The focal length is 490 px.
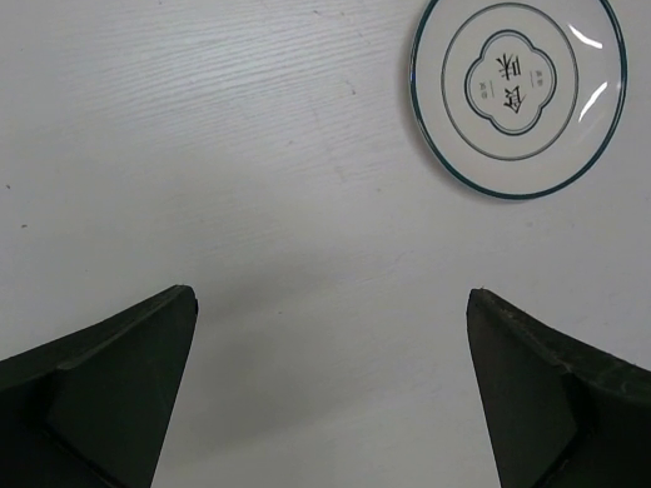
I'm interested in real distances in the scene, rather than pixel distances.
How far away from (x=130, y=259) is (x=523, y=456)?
0.298 meters

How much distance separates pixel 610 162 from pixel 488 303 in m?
0.348

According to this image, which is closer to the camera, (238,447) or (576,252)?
(238,447)

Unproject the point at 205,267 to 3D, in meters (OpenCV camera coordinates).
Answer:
(-0.084, 0.016, 0.351)

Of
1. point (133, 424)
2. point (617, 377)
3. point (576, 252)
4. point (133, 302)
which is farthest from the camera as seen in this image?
point (576, 252)

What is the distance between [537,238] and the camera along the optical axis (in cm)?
39.7

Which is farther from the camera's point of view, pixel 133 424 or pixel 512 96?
pixel 512 96

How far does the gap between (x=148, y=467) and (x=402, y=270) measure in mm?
279

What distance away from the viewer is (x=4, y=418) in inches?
2.84

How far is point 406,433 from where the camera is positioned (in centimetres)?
40.1

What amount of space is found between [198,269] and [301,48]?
0.170 metres

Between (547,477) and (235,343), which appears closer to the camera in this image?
(547,477)

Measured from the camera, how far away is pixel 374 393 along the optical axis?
390 millimetres

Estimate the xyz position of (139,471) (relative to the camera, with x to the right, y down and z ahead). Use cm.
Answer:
(-4.3, 5.3, 11.6)

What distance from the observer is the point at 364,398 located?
38.9cm

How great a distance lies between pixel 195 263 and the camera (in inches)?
13.74

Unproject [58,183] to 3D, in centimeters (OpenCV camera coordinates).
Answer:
(-17.4, -4.0, 32.5)

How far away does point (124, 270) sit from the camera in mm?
341

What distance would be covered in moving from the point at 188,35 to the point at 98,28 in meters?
0.055

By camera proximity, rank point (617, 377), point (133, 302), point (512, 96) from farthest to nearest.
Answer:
1. point (512, 96)
2. point (133, 302)
3. point (617, 377)

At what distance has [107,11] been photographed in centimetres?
31.5

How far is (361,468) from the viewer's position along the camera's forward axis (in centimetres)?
39.8

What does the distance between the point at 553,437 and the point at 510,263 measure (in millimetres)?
331
